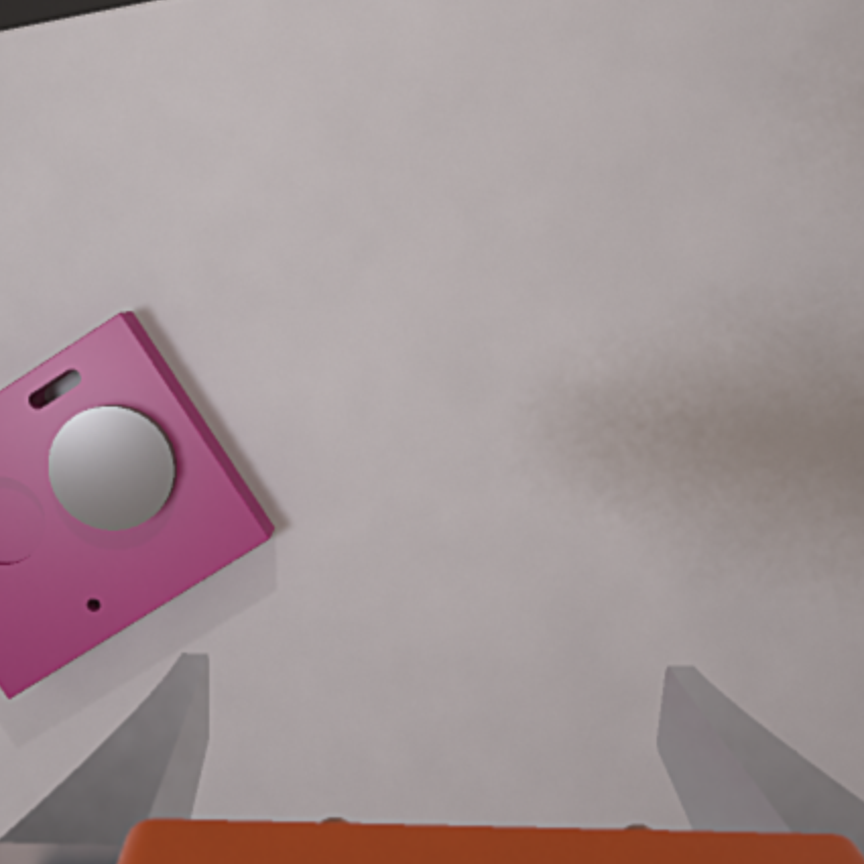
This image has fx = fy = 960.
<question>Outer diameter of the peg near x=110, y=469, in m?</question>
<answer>0.047</answer>
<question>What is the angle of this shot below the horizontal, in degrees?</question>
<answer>81</answer>
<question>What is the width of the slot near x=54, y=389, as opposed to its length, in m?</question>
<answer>0.007</answer>
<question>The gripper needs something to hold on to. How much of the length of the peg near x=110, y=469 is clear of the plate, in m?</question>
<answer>0.006</answer>
